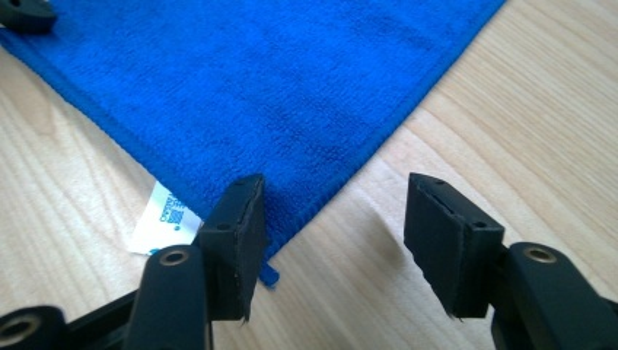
Tell me which of point column 223, row 282 and point column 303, row 204 is more distant from the lens.
point column 303, row 204
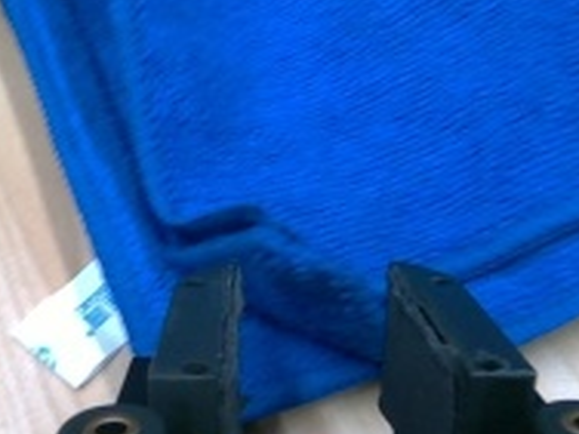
Tell me which of point column 512, row 401 and point column 414, row 235 is more distant from the lens.
point column 414, row 235
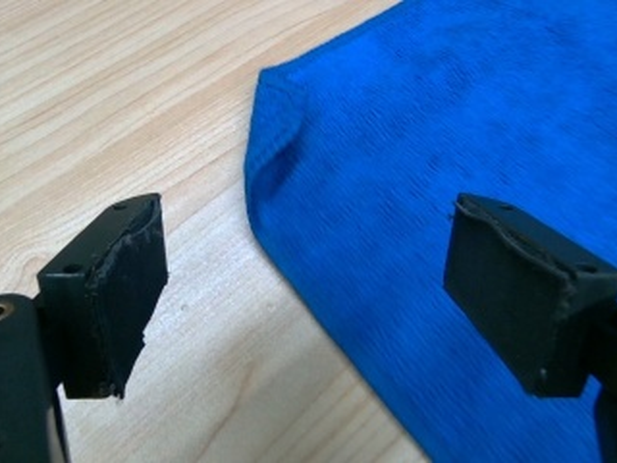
Tell me which of point column 375, row 390 and point column 101, row 384 is more distant from the lens.
point column 375, row 390
